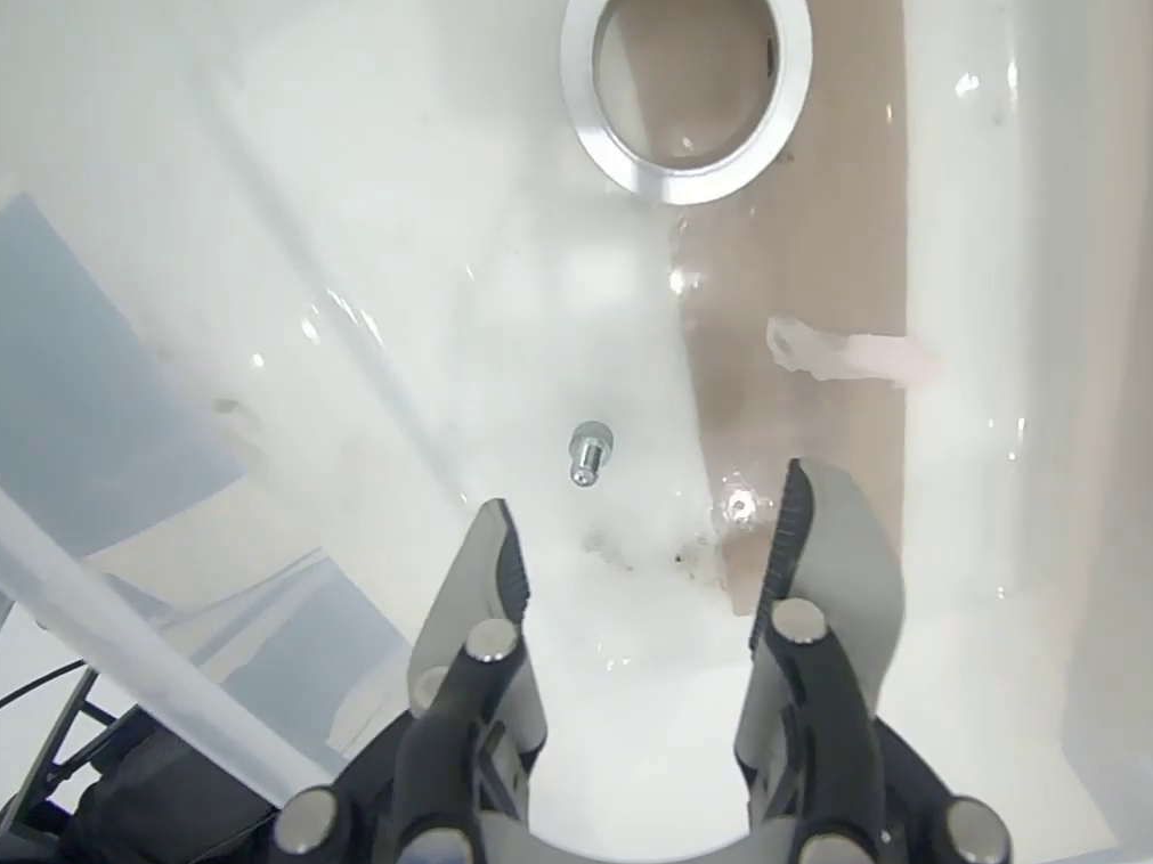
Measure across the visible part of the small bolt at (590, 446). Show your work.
Actual size ≈ 2.0 cm
Edge pixels: (573, 481), (602, 423)
Size in the image = √((602 - 573)² + (481 - 423)²) = 65 px
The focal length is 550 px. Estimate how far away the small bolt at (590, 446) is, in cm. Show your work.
Distance from the camera = focal length × actual size / size in the image = 550 × 2.0 / 65 = 16.9 cm
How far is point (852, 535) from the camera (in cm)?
9.9
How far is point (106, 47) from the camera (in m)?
0.107
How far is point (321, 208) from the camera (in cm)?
13.0
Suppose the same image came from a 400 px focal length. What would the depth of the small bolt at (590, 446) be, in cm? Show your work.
Distance from the camera = focal length × actual size / size in the image = 400 × 2.0 / 65 = 12.3 cm
